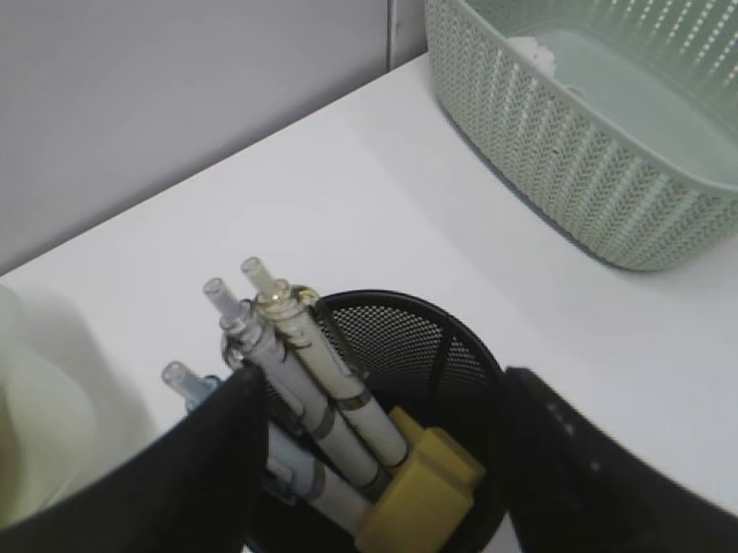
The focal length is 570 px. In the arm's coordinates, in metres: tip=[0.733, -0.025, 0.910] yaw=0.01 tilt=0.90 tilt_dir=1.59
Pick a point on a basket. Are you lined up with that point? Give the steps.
Basket: at (618, 144)
Going straight down, the gripper lands at: (380, 466)
Gap right in the image ≈ 0.093 m
Gap up in the image ≈ 0.118 m
Image right, in the arm's axes = (cos(yaw), sin(yaw)) = (cos(0.01), sin(0.01)) = (1.000, 0.010)
Image up, in the arm's axes = (-sin(yaw), cos(yaw)) = (-0.010, 1.000)
Move = gap right * image right + gap up * image up = 0.093 * (1.000, 0.010) + 0.118 * (-0.010, 1.000) = (0.092, 0.119) m
New position = tip + move = (0.733, -0.025) + (0.092, 0.119) = (0.825, 0.094) m
Distance to move = sqrt(0.092^2 + 0.119^2) = 0.150 m
Lined up (within 0.02 m)? 0.150 >= 0.02, so no
